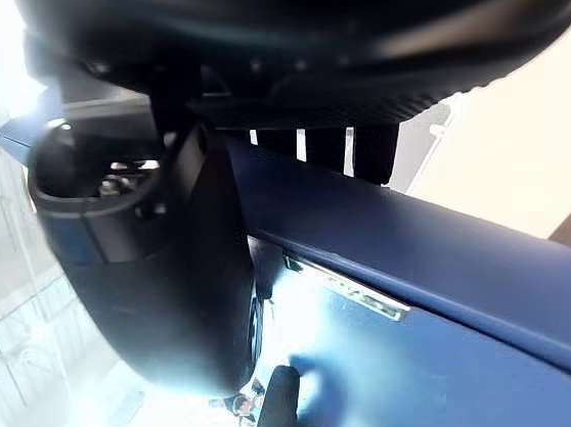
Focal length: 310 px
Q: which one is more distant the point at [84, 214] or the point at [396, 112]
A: the point at [396, 112]
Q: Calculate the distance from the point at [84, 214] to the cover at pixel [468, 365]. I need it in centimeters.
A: 8.5 cm
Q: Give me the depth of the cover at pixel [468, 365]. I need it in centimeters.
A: 7.3 cm
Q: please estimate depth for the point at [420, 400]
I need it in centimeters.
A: 9.5 cm
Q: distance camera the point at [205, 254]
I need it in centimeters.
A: 5.5 cm
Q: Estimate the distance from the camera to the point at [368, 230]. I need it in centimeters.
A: 7.7 cm
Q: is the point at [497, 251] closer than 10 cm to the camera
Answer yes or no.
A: yes
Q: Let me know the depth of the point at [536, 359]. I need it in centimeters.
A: 6.2 cm
